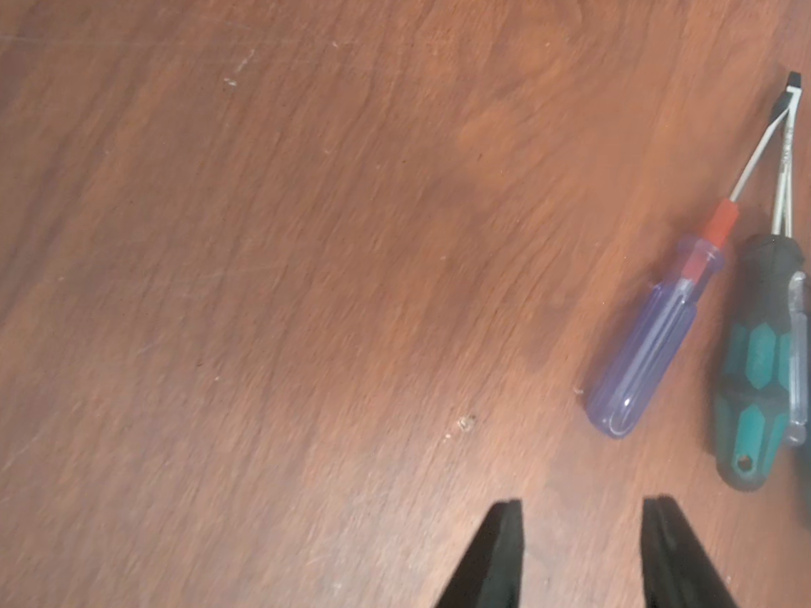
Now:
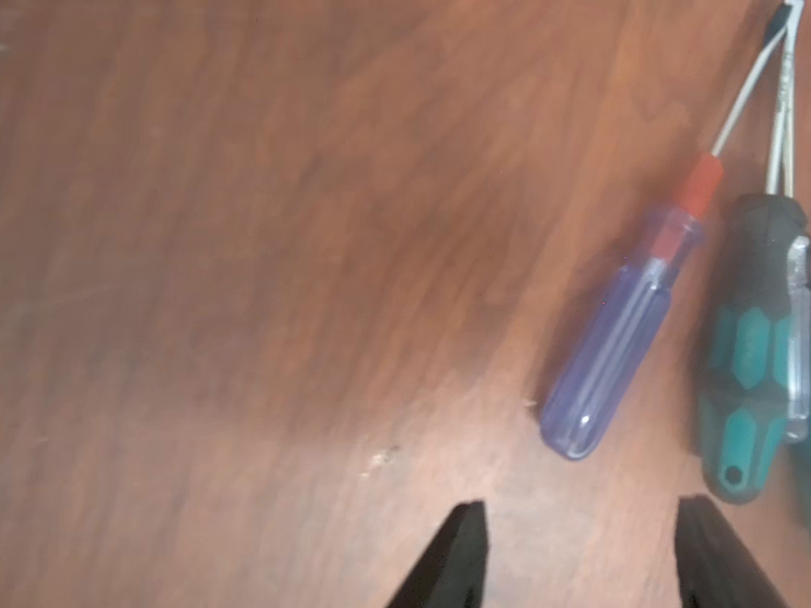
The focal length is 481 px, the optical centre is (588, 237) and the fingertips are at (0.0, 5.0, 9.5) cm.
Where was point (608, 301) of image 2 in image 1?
[644, 311]
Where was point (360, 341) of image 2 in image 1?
[454, 325]
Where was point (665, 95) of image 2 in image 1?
[694, 153]
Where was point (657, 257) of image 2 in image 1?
[686, 278]
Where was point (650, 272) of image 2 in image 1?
[681, 289]
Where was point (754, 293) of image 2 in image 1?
[763, 312]
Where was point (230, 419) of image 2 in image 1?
[353, 378]
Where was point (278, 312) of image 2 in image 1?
[397, 295]
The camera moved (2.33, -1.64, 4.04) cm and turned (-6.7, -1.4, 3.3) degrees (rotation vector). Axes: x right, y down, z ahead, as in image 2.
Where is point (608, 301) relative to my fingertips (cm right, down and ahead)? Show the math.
Match in image 1: (644, 311)
Lens distortion: small
Corrected for the turn = (644, 311) rotated by (6.7, 1.4, -3.3) degrees = (658, 251)
Parallax in x = 658 - 608 = 50 px
Pixels from centre = 658 - 588 = 70 px
Depth = (focal length · move right - pixels from centre · move ahead) / parallax = (481 · 2.33 - 70 · 4.04) / 50 = (1120.73 - 282.8) / 50 = 837.93 / 50 = 16.8 cm
Right of the camera = (x - centre x) · depth / focal length = (608 - 588) · 16.8 / 481 = 0.7 cm
Down from the camera = (y - centre y) · depth / focal length = (301 - 237) · 16.8 / 481 = 2.2 cm
From the fingertips = (right, down, depth) - fingertips = (0.7, 2.2, 16.8) - (0.0, 5.0, 9.5) = (0.7, -2.8, 7.3) cm
If I closed now, would that point be between the fingertips? no
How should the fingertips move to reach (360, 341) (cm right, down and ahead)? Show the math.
Match in image 1: (454, 325)
Lens distortion: small
Corrected for the turn = (454, 325) rotated by (6.7, 1.4, -3.3) degrees = (472, 275)
Parallax in x = 472 - 360 = 112 px
Pixels from centre = 472 - 588 = -116 px
Depth = (focal length · move right - pixels from centre · move ahead) / parallax = (481 · 2.33 - (-116) · 4.04) / 112 = (1120.73 - (-468.64)) / 112 = 1589.37 / 112 = 14.2 cm
Right of the camera ≈ -6.7 cm
Down from the camera ≈ 2.9 cm
From the fingertips = (right, down, depth) - fingertips = (-6.7, 2.9, 14.2) - (0.0, 5.0, 9.5) = (-6.7, -2.1, 4.7) cm
If I closed now, would that point be between the fingertips? no
